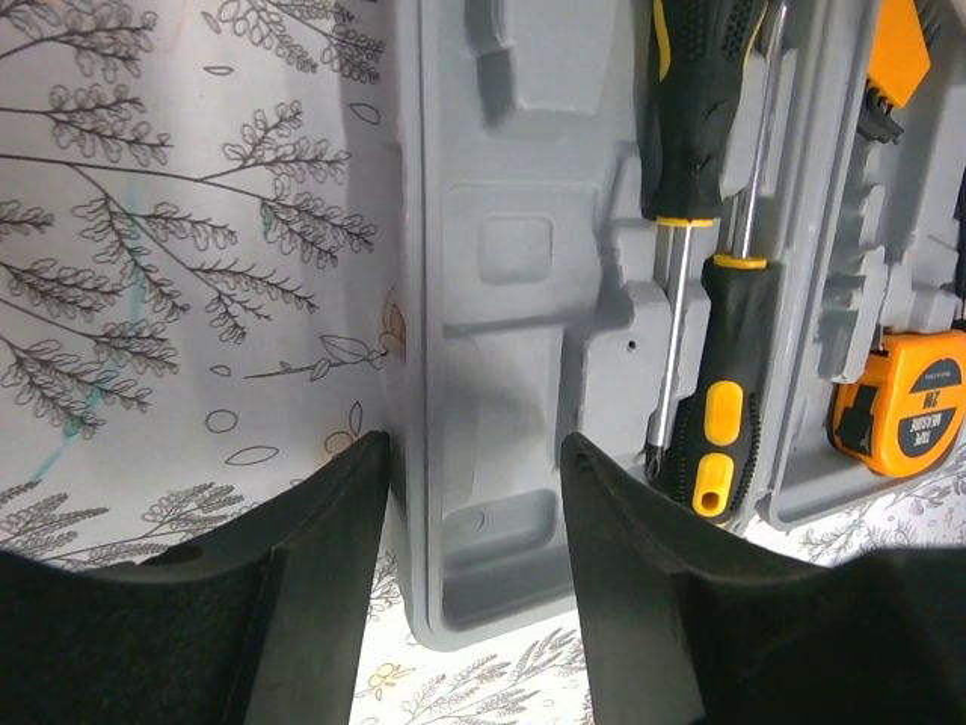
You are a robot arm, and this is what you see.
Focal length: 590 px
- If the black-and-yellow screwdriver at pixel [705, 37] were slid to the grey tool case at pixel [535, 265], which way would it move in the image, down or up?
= down
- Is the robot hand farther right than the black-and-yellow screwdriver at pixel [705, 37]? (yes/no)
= No
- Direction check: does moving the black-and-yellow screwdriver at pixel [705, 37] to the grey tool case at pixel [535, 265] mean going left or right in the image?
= left
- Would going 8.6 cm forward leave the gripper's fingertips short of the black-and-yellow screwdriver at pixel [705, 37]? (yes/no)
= No
